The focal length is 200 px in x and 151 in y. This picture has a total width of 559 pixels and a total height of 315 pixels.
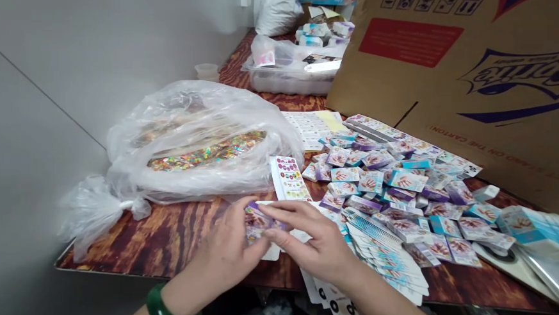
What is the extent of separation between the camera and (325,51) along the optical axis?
898mm

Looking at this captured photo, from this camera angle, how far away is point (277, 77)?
2.644ft

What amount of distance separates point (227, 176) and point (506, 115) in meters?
0.616

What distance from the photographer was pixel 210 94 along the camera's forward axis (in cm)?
44.7

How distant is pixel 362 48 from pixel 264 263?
728 mm

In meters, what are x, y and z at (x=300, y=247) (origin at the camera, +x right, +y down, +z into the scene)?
(0.021, 0.124, 0.211)

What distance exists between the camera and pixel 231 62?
1165mm

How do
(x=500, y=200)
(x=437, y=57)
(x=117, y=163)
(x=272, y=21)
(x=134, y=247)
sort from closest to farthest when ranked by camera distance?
(x=134, y=247) → (x=117, y=163) → (x=437, y=57) → (x=500, y=200) → (x=272, y=21)

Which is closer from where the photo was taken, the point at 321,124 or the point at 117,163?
the point at 117,163

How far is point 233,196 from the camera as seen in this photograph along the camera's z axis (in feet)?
1.475

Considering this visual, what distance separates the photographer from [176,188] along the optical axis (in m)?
0.386

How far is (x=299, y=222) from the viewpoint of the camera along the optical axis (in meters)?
0.225

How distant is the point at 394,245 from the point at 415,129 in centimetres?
43.4

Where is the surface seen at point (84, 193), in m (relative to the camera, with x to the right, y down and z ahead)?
(-0.339, 0.084, 0.323)

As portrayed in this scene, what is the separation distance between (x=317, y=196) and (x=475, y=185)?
1.344ft

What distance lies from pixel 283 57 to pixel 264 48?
0.291 feet

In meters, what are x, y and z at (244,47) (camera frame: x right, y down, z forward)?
(-0.248, -0.994, 1.375)

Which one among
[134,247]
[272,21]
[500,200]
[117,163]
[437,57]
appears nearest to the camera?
[134,247]

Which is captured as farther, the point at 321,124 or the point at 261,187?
the point at 321,124

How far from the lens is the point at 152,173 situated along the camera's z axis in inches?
15.84

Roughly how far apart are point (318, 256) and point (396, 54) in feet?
2.037

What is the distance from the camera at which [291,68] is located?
789mm
